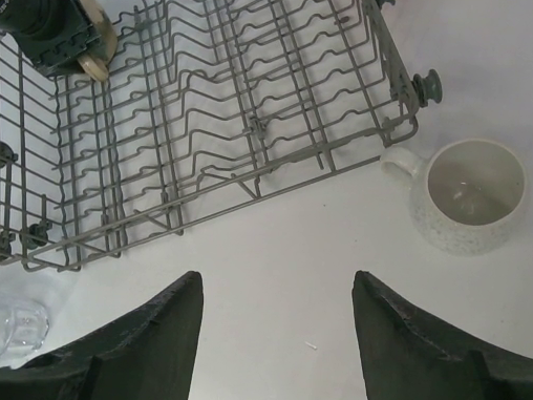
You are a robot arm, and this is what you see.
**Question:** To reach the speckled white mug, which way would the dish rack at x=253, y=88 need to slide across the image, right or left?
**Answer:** Right.

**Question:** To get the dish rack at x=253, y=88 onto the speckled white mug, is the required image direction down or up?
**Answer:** Down.

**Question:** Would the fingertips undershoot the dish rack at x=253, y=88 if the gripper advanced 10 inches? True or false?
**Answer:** True.

